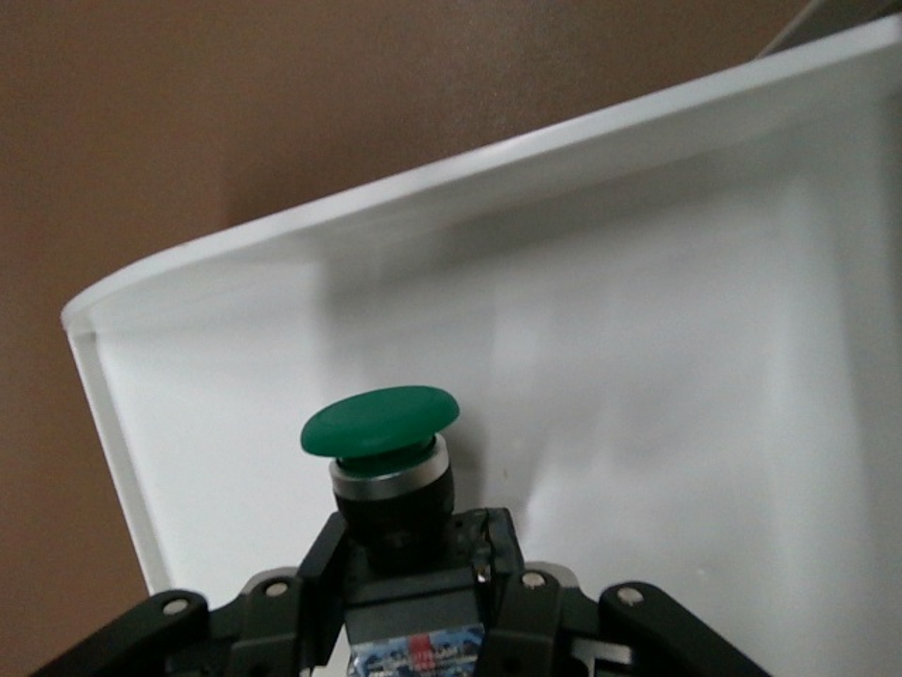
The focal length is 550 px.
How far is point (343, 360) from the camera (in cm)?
17.9
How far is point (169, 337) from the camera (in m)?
0.186
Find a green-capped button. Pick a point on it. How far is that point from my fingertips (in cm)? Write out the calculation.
Where the fingertips would meet: pixel (418, 539), depth ≈ 16.4 cm
Green-capped button: pixel (384, 422), depth ≈ 12.3 cm
Ahead = object depth − fingertip depth = 12.3 − 16.4 = -4.1 cm
Right of the fingertips ≈ -0.5 cm
Down from the fingertips ≈ -4.1 cm
Straight-line distance = √(ahead² + right² + down²) = √((-4.1)² + (-0.5)² + (-4.1)²) = 5.8 cm
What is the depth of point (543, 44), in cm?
23.2
